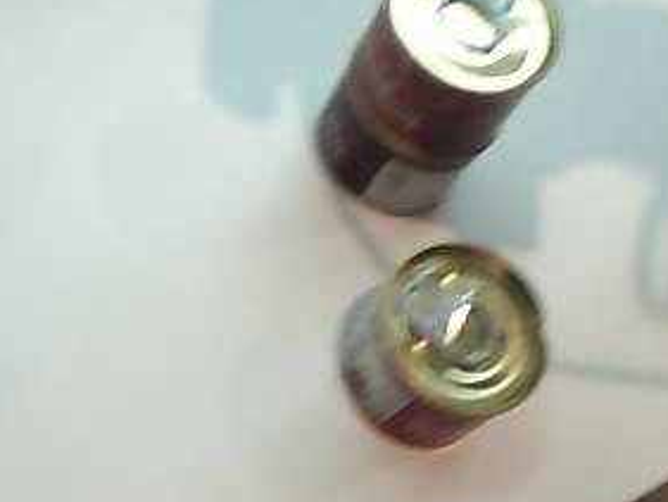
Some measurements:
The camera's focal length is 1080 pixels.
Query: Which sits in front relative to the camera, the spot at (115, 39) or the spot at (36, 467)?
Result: The spot at (36, 467)
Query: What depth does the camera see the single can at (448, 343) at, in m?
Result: 0.307 m
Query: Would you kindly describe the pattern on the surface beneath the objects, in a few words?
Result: Pale blue patches on white
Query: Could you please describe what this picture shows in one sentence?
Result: A blurry view from above shows two dark reddish cans with shiny gold-toned lids on a pale white and light blue surface.
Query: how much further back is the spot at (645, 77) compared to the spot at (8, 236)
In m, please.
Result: 0.116 m
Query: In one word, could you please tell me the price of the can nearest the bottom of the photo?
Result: Unknown
